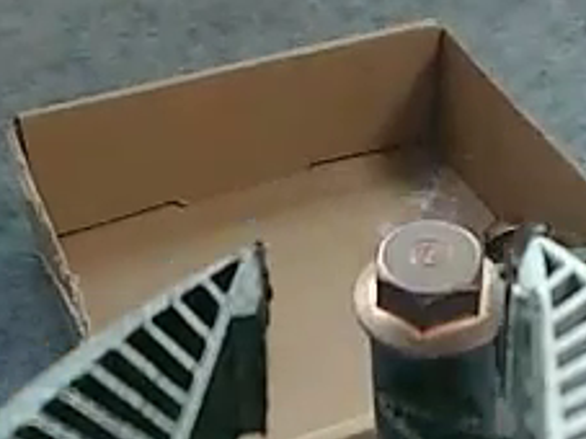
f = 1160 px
> dist the box at <300, 151> to the bolt at <427, 259> (mm)?
258 millimeters
> How wide is the bolt at <427, 259>, so I know how far to open the claw (mm)?
13 millimeters
> From the camera's point of view, which is nearer: the box or the bolt at <427, 259>?
the bolt
